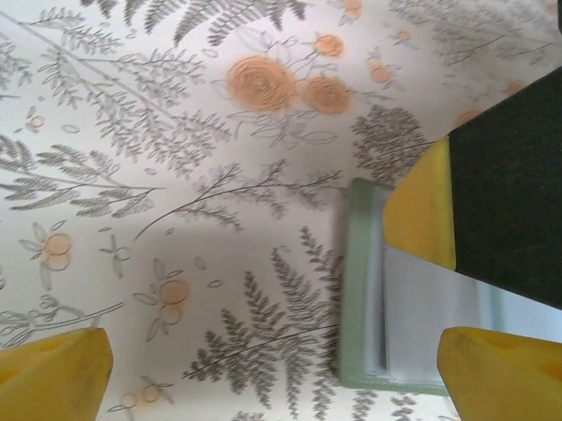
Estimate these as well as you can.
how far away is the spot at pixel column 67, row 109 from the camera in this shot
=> about 18.9 centimetres
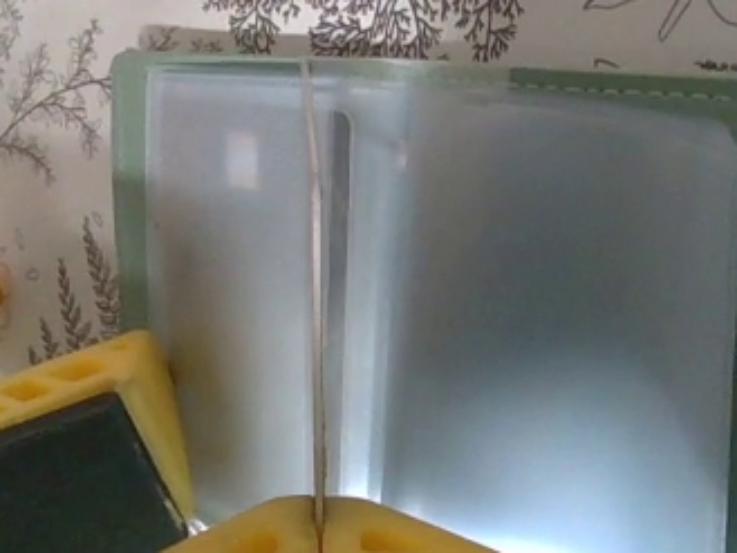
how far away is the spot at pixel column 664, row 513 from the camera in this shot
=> about 12.7 centimetres
